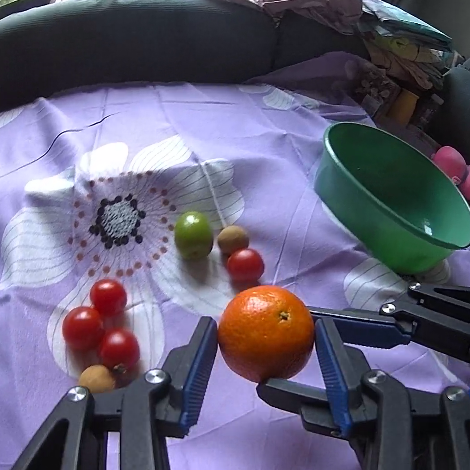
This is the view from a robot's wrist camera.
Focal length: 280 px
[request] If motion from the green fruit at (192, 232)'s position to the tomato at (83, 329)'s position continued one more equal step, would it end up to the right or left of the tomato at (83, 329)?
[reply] Left
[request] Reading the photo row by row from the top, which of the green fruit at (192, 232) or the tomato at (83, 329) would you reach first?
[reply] The green fruit
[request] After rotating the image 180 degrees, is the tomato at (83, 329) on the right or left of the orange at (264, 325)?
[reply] Right
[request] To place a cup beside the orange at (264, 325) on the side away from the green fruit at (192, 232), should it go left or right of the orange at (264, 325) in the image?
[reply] Right
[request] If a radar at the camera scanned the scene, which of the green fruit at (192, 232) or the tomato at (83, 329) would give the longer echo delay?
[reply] The green fruit
